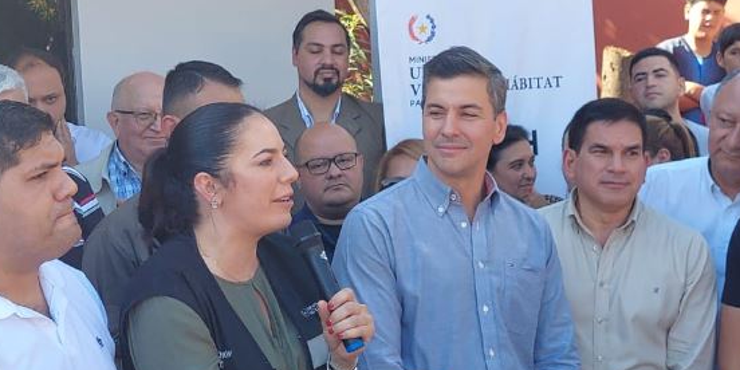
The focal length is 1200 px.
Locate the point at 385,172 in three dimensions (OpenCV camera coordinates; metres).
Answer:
(0.06, -0.05, 4.88)

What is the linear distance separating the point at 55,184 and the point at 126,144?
2.17 m

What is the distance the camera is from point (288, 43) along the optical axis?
7683 mm

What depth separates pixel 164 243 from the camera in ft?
10.1

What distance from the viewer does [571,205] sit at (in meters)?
4.02

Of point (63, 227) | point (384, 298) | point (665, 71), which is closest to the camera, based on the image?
point (63, 227)

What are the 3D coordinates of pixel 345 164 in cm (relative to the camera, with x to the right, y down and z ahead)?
(-9, -8, 444)

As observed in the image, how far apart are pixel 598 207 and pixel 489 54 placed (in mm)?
1968

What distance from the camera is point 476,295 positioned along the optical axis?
11.3 ft

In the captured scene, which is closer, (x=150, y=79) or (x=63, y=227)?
(x=63, y=227)

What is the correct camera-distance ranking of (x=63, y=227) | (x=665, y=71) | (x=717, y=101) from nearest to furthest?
(x=63, y=227), (x=717, y=101), (x=665, y=71)

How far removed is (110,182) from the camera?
4931mm

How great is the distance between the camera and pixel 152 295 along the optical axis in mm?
2800

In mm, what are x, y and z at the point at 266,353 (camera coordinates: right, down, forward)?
(-250, 407, 2916)

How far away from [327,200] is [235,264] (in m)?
1.47

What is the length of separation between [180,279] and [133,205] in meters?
0.97

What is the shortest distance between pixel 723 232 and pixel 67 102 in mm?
4156

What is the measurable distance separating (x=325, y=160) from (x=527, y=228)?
1078 millimetres

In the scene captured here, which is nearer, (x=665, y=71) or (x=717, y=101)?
(x=717, y=101)

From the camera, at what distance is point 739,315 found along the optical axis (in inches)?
147

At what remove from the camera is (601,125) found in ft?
12.8

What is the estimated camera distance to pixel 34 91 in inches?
225

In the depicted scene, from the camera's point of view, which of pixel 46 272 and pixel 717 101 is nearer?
pixel 46 272
